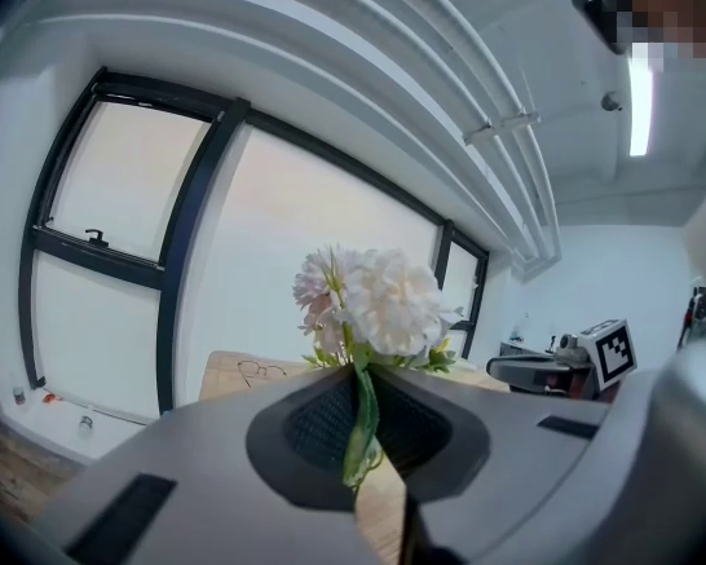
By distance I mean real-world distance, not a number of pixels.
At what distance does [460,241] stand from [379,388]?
186.3cm

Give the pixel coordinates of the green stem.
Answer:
(361, 414)

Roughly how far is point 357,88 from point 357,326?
109.5 cm

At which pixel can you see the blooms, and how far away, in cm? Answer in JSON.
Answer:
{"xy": [376, 298], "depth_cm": 11.0}

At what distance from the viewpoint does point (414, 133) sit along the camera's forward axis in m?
0.881

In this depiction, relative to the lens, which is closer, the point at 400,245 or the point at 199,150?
the point at 199,150

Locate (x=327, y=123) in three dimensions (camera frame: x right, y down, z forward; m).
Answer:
(-0.125, -0.752, 0.754)

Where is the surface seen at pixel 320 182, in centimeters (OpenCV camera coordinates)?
(-18.5, -54.8, 98.8)

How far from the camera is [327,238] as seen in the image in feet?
3.461

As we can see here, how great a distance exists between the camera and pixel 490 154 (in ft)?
2.793

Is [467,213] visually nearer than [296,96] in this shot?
No

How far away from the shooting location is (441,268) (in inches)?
60.09

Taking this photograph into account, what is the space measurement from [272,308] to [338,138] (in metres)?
0.936

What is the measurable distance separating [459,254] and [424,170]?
3.448 feet

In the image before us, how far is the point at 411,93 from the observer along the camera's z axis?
0.669 meters

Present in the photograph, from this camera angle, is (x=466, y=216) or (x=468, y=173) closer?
(x=468, y=173)

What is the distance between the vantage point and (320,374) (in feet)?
0.324

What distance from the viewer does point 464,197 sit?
45.56 inches

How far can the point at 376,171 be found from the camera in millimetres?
1083
